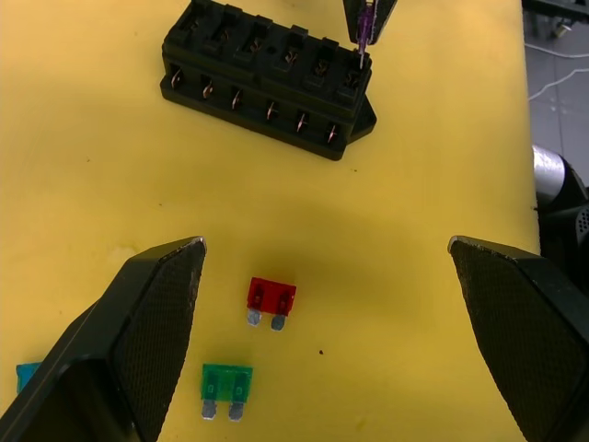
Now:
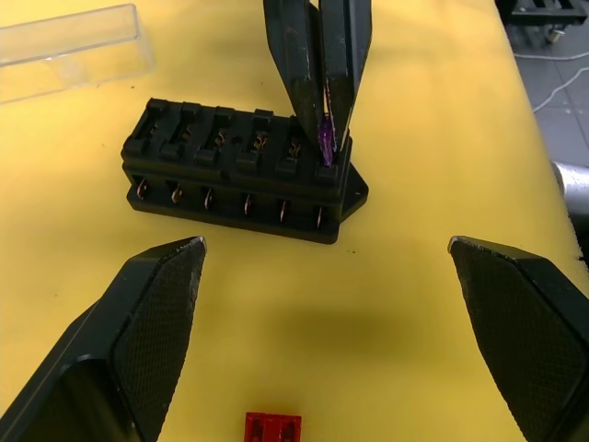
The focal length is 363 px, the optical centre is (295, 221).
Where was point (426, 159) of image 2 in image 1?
[429, 106]
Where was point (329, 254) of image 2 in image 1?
[334, 169]
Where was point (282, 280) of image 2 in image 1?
[291, 182]
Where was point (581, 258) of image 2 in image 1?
[535, 208]
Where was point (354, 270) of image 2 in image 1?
[353, 185]
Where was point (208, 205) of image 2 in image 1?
[235, 106]
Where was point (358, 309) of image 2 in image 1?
[352, 215]
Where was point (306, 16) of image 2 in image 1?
out of view
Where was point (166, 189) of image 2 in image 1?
[199, 83]
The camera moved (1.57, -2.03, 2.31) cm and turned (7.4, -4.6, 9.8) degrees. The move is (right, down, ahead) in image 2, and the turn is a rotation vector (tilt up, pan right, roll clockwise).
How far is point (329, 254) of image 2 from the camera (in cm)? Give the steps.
Match in image 1: (334, 169)
Lens distortion: small
Without the rotation = (334, 169) rotated by (-7.4, 4.6, -9.8) degrees = (358, 207)
Disparity in y = 207 − 254 = -47 px
Pixels from centre = 207 − 221 = -14 px
Depth = (focal length × move down − pixels from centre × move ahead) / disparity = (363 × (-2.03) − (-14) × 2.31) / (-47) = (-736.89 − (-32.34)) / (-47) = -704.55 / (-47) = 15.0 cm
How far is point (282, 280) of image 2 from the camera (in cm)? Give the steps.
Match in image 1: (291, 182)
Lens distortion: small
Without the rotation = (291, 182) rotated by (-7.4, 4.6, -9.8) degrees = (317, 228)
Disparity in y = 228 − 280 = -52 px
Pixels from centre = 228 − 221 = 7 px
Depth = (focal length × move down − pixels from centre × move ahead) / disparity = (363 × (-2.03) − 7 × 2.31) / (-52) = (-736.89 − 16.17) / (-52) = -753.06 / (-52) = 14.5 cm
